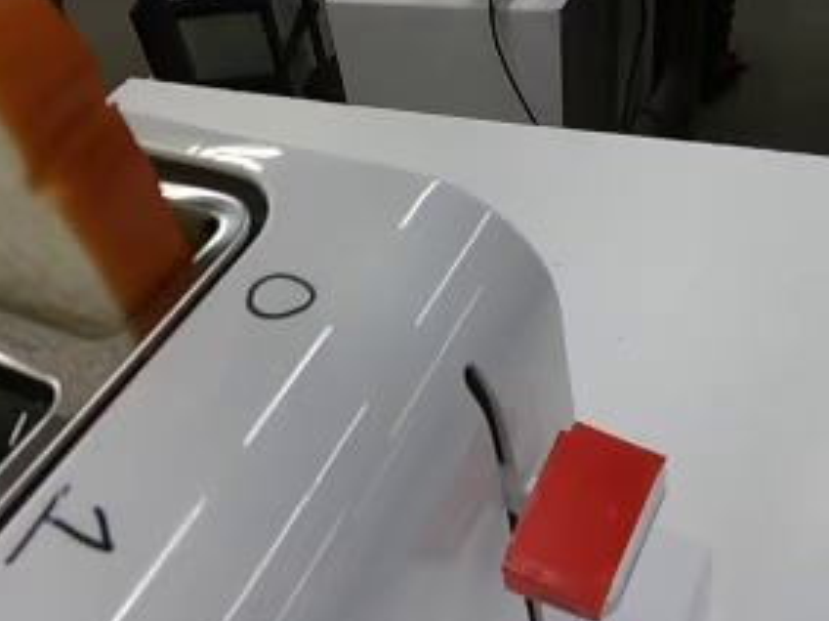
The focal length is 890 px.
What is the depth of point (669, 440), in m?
0.39
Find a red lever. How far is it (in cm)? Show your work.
Pixel: (581, 519)
Edge pixels: (549, 604), (621, 440)
Span in the image = √((621 - 549)² + (604 - 440)²) = 179 px
Physical span ≈ 3.4 cm
Depth = focal length · physical span / span in the image = 890 · 3.4 / 179 = 16.9 cm
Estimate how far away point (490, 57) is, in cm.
131.6
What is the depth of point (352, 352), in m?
0.15
